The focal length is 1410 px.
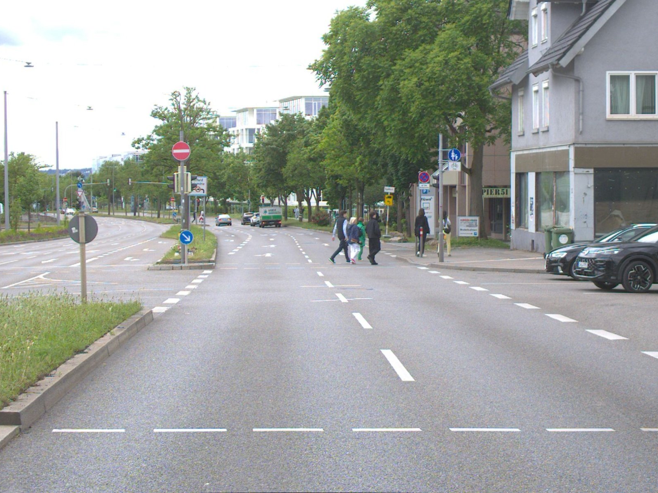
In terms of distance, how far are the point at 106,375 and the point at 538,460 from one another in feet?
18.1

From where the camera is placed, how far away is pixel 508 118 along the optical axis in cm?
6201

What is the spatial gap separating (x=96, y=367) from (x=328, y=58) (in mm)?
51159

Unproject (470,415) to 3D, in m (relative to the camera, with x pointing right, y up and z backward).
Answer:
(1.10, -1.31, -11.00)

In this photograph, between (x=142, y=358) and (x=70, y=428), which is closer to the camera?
(x=70, y=428)

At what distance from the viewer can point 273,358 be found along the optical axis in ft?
49.1

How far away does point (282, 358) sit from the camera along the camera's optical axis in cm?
1497

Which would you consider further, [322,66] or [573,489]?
[322,66]

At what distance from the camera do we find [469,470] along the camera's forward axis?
8564 mm

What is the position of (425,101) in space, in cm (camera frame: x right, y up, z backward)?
(404, 603, -5887)

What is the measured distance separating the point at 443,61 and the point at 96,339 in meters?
45.3

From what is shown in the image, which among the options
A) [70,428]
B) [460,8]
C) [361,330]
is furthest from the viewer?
[460,8]

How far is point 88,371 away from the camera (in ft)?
41.5

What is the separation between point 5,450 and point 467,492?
9.92ft

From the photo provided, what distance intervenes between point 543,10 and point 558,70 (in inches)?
243

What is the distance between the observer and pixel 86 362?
520 inches

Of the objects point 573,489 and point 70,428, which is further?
point 70,428

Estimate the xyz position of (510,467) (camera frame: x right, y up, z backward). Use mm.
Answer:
(1125, -1363, -8781)

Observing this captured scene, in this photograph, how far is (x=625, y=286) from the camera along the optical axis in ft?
102

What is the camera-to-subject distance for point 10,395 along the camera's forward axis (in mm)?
10205

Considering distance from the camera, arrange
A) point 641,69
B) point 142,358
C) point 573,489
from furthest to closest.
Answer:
point 641,69, point 142,358, point 573,489

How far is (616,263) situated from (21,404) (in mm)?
22032

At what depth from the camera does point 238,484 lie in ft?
26.5
